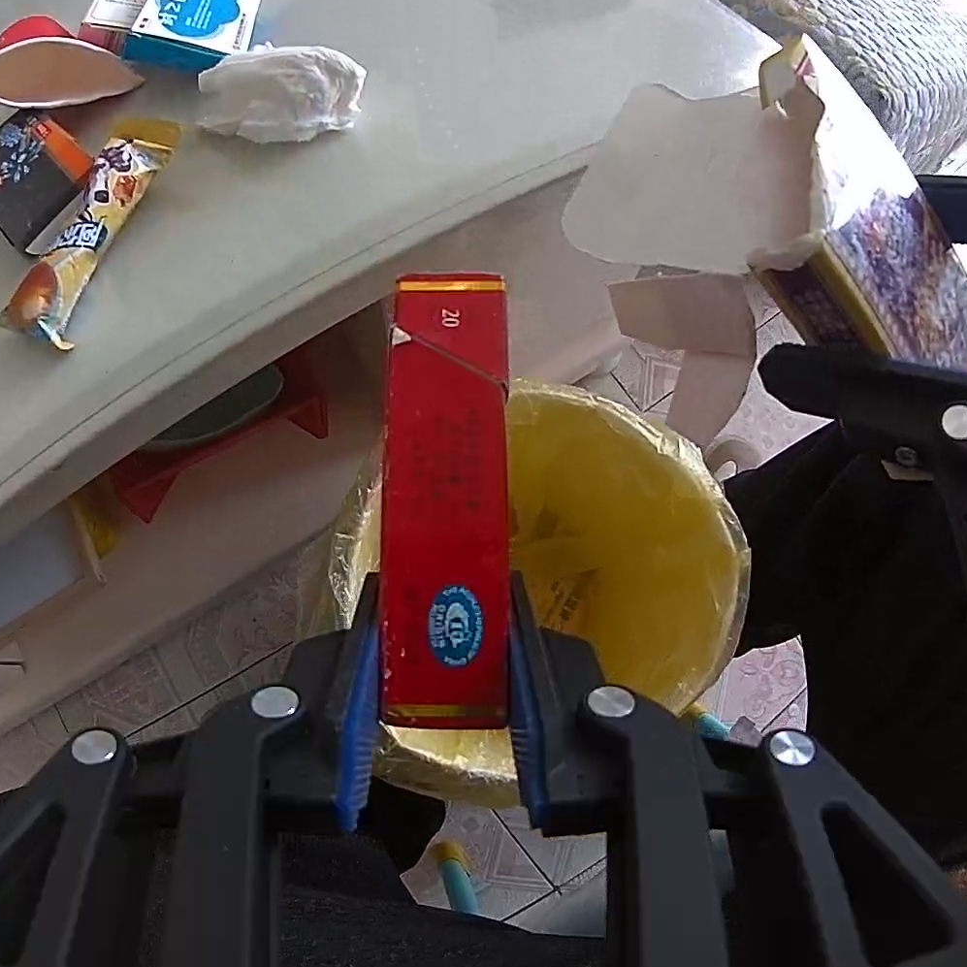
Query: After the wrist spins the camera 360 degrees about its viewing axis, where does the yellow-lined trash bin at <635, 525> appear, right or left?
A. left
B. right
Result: B
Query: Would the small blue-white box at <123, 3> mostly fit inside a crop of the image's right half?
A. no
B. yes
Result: A
